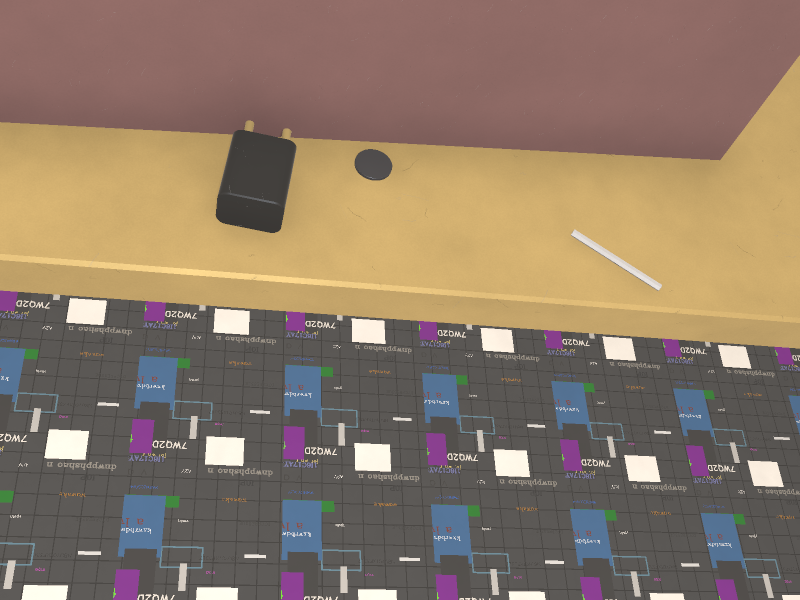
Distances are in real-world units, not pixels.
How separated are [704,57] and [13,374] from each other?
3.114 feet

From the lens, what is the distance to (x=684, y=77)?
50.0 cm

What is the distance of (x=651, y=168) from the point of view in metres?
0.549

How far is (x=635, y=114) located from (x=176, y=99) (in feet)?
0.797

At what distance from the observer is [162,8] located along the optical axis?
0.421 m

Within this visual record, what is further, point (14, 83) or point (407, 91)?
point (407, 91)

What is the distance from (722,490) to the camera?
1.298 m

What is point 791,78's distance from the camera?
2.037 ft

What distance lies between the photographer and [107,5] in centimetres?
41.6

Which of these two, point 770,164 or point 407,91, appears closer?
point 407,91

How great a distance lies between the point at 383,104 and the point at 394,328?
0.844 metres

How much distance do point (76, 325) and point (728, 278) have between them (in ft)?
3.018

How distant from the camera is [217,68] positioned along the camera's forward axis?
45.5 cm

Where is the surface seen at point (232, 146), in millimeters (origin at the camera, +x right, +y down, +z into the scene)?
(-81, -74, 461)

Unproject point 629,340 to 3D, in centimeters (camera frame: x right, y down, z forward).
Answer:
(33.5, 5.9, 139.9)

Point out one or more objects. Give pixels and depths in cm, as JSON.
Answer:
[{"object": "plug", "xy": [256, 180], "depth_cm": 45.2}, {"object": "coin", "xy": [373, 164], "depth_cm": 50.2}]

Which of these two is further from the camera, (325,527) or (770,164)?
(325,527)

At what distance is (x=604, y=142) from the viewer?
1.764ft
